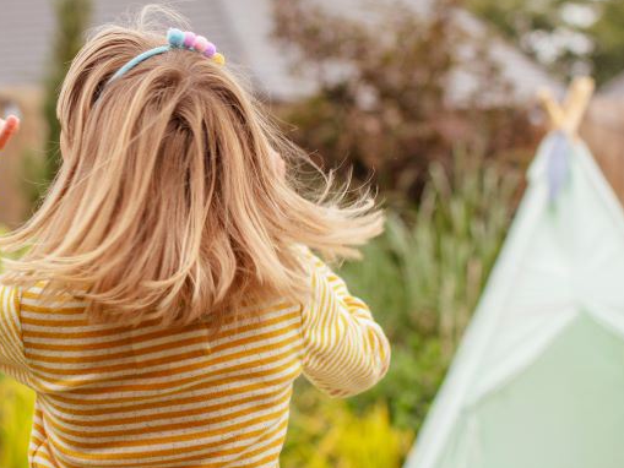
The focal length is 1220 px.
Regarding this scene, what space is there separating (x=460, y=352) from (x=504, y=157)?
11.2ft

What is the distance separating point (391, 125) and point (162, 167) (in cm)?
637

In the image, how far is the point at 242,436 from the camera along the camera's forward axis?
5.37 ft

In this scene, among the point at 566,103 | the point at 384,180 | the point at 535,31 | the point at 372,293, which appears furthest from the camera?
the point at 535,31

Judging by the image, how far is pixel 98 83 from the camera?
1.65 meters

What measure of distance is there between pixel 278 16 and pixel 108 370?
6.96 m

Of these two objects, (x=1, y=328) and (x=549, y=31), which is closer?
(x=1, y=328)

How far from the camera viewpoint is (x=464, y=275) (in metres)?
6.44

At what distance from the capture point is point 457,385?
15.4 ft

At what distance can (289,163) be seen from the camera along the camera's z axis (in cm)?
196

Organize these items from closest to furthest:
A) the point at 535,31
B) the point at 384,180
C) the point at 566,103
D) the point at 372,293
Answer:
the point at 566,103 → the point at 372,293 → the point at 384,180 → the point at 535,31

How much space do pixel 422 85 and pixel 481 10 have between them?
2614 centimetres

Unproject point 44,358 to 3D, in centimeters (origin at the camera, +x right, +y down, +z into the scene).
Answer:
(-35, 17, 159)

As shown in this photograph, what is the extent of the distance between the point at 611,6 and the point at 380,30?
1875 inches

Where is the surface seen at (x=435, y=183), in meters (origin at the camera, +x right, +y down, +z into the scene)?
(0.74, -0.31, 7.51)

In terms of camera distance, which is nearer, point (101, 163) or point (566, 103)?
point (101, 163)

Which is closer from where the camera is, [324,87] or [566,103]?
[566,103]

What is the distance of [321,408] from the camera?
224 inches

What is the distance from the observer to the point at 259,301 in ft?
5.35

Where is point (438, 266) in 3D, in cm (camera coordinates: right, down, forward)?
(65, 17, 652)

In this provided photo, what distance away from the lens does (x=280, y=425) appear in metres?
1.69

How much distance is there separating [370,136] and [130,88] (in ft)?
20.4

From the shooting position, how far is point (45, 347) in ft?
5.19
